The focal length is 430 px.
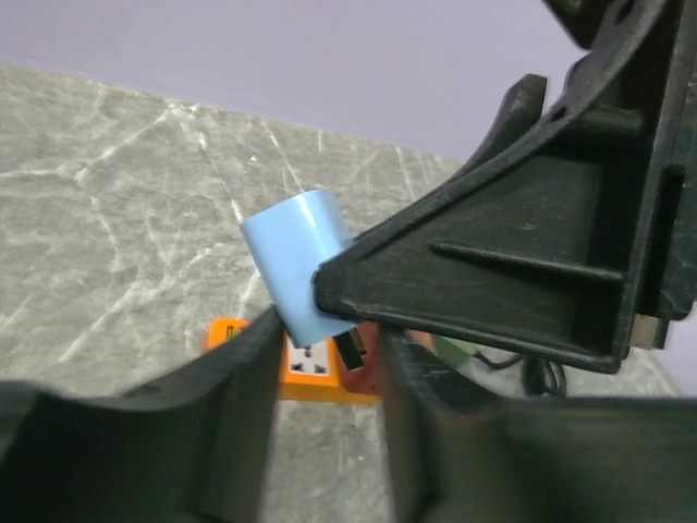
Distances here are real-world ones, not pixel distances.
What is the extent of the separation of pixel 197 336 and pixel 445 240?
0.905 ft

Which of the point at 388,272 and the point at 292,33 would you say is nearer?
the point at 388,272

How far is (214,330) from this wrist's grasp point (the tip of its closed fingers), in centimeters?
19.5

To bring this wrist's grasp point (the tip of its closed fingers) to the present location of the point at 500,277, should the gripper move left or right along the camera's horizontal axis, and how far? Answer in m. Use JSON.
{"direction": "right", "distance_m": 0.048}

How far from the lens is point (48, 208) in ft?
1.146

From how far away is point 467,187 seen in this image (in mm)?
113

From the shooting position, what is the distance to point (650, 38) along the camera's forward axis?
0.107 metres

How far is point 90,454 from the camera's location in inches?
1.65

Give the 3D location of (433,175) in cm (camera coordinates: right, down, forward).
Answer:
(14.4, -14.6, 70.7)

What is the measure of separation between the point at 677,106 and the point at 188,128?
0.491 metres

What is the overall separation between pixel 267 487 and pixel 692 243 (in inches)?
11.24

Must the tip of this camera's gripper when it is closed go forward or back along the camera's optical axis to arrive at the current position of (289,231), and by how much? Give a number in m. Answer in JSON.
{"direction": "back", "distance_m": 0.027}

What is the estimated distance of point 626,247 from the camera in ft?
0.347

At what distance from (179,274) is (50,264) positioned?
0.094 metres

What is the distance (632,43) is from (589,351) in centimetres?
7.7

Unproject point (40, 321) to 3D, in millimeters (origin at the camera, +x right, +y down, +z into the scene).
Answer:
(-213, 40, 293)

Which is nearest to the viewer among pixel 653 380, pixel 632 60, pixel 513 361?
pixel 632 60

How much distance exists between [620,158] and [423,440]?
3.75 inches

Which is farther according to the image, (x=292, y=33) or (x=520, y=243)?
(x=292, y=33)

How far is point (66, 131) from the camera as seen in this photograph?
0.409 metres

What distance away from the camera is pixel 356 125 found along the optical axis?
2.151ft

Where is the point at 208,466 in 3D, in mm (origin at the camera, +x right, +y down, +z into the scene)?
(-22, 32, 67)

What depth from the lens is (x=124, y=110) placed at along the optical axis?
464 millimetres

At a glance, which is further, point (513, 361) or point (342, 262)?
point (513, 361)

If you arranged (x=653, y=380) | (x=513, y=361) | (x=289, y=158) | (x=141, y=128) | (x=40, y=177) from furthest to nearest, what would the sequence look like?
(x=653, y=380)
(x=289, y=158)
(x=513, y=361)
(x=141, y=128)
(x=40, y=177)

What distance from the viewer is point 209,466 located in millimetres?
68

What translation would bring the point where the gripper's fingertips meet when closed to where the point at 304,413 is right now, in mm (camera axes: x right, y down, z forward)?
(-28, 102, 193)
